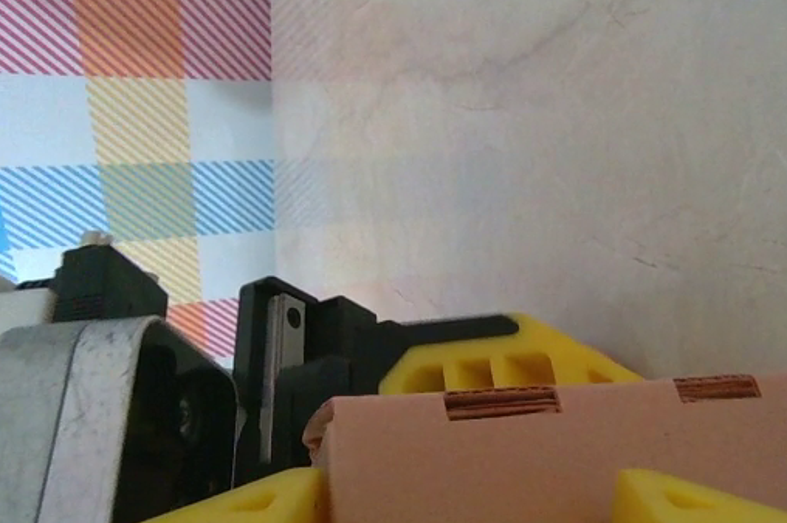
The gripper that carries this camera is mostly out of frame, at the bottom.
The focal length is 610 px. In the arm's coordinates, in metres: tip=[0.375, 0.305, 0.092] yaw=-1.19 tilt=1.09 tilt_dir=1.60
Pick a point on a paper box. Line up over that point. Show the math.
Paper box: pixel (718, 441)
Going straight down, the gripper lands at: (471, 502)
Offset right in the picture ≈ 0.006 m
Offset up in the picture ≈ 0.001 m
Picture right, in the arm's axes = (cos(yaw), sin(yaw)) = (cos(-1.19), sin(-1.19)) = (0.372, -0.928)
Picture up, in the arm's axes = (-sin(yaw), cos(yaw)) = (0.928, 0.372)
Move = offset right × picture right + offset up × picture up = 0.006 × (0.372, -0.928) + 0.001 × (0.928, 0.372) = (0.003, -0.005) m
Goal = tip + move = (0.375, 0.305) + (0.003, -0.005) = (0.378, 0.300) m
Length of the move = √(0.003² + (-0.005)²) = 0.006 m
Lined up to begin with (within 0.02 m)? 0.006 < 0.02, so yes
